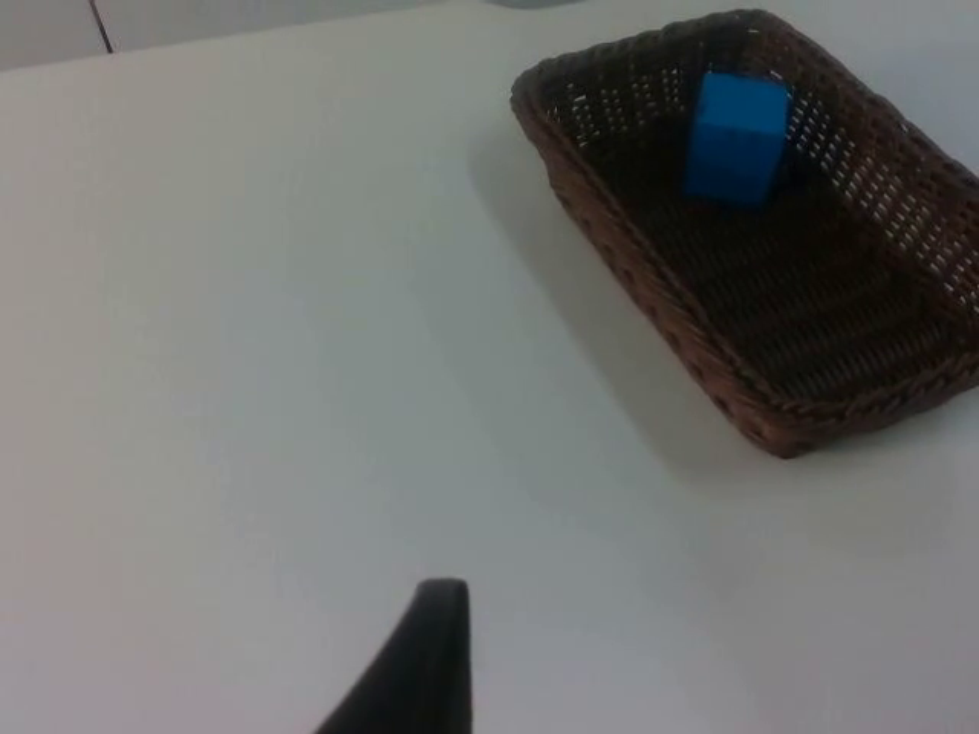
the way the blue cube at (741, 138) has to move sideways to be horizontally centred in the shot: left.
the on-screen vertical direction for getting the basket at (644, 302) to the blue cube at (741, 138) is up
